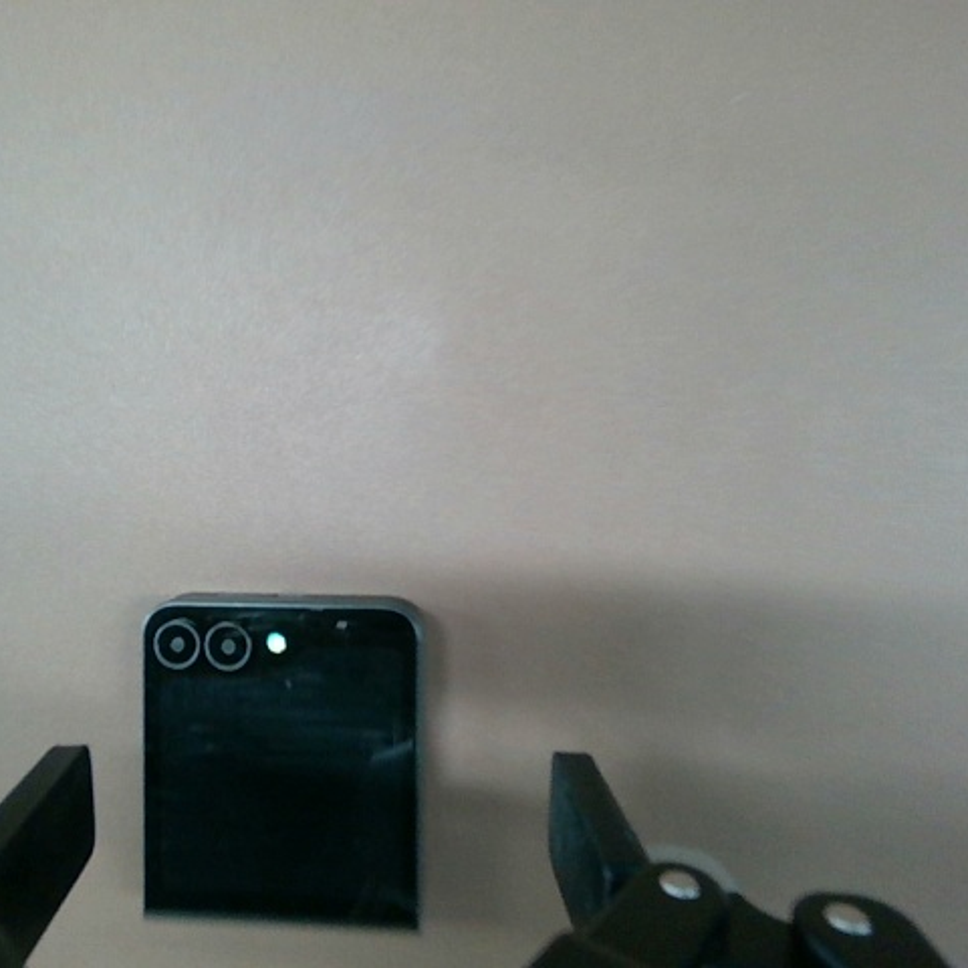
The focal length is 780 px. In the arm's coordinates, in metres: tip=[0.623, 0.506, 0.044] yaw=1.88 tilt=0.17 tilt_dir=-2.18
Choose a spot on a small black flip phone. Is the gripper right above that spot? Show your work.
Small black flip phone: at (279, 767)
Where the gripper would land: (347, 730)
Offset right in the picture ≈ -0.018 m
Offset up in the picture ≈ -0.009 m
Picture right, in the arm's axes = (cos(yaw), sin(yaw)) = (cos(1.88), sin(1.88)) = (-0.304, 0.953)
Picture up, in the arm's axes = (-sin(yaw), cos(yaw)) = (-0.953, -0.304)
Move = offset right × picture right + offset up × picture up = -0.018 × (-0.304, 0.953) + (-0.009) × (-0.953, -0.304) = (0.014, -0.014) m
Target = tip + move = (0.623, 0.506) + (0.014, -0.014) = (0.637, 0.492) m
Distance to move = √(0.014² + (-0.014)²) = 0.01980 m
Lined up (within 0.02 m)? 0.01980 < 0.02, so yes
